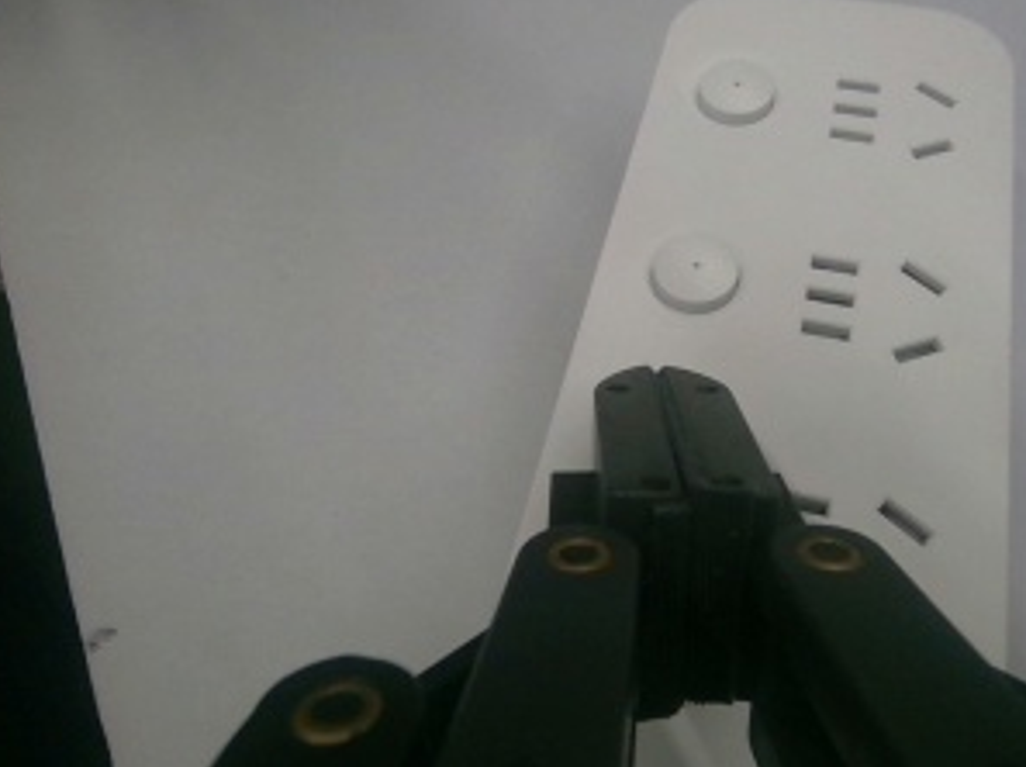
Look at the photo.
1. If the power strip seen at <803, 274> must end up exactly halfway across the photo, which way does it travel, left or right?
left
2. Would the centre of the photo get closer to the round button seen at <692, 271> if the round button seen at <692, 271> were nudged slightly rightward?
no
